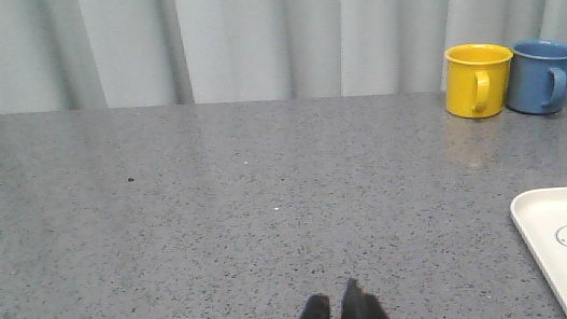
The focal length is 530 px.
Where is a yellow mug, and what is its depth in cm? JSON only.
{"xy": [477, 66], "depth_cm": 58.5}
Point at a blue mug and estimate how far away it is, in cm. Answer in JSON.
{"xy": [543, 63], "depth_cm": 58.5}
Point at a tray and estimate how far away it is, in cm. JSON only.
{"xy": [565, 224], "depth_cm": 42.5}
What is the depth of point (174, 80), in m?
0.71
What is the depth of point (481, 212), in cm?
45.0
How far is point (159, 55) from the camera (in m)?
0.68
